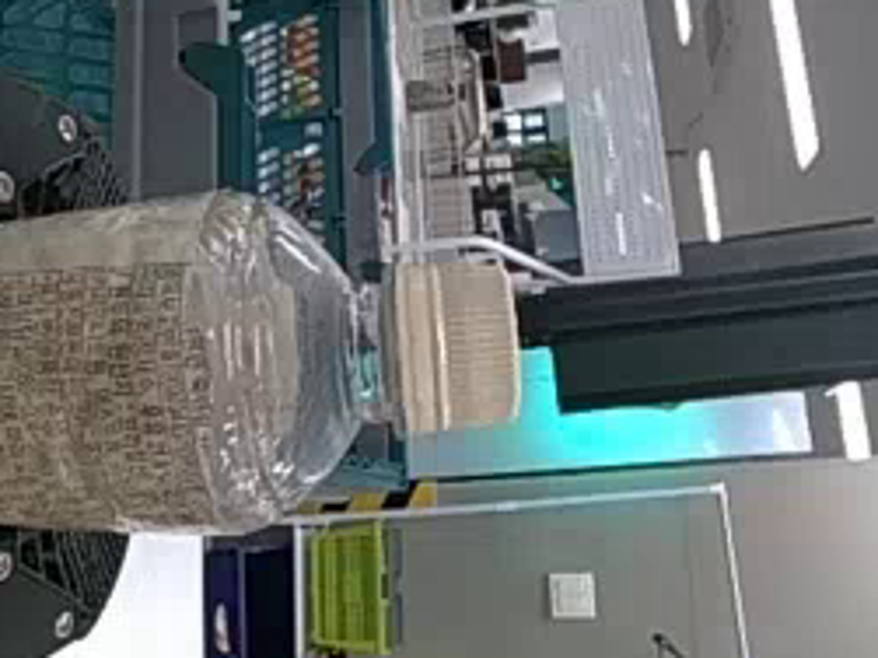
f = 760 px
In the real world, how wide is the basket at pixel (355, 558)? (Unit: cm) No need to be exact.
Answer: 21 centimetres
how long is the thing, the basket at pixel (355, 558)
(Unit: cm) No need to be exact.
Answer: 32 centimetres
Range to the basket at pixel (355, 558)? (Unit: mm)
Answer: 1986 millimetres
